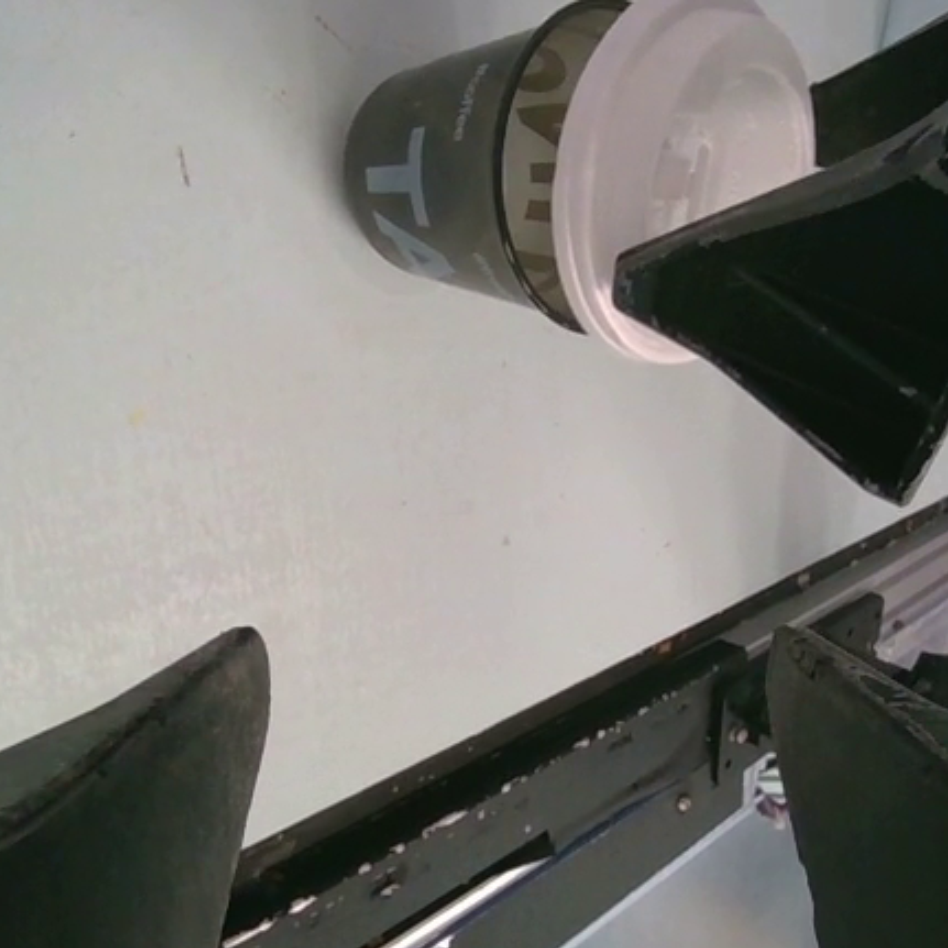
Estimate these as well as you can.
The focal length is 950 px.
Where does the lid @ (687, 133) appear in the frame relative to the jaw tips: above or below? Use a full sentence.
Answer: In the frame, the lid @ (687, 133) is above the jaw tips.
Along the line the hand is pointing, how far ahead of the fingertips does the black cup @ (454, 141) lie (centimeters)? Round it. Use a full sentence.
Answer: The along-axis distance from the fingertips to the black cup @ (454, 141) works out to 16 centimeters.
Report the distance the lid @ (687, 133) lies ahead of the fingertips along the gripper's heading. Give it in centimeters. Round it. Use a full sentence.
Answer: Along the tool axis, the lid @ (687, 133) sits beyond the tool tip by 12 centimeters.
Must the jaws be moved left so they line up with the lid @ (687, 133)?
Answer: No
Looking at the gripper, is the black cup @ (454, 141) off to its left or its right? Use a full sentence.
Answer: The side of the gripper that the black cup @ (454, 141) is on is the left.
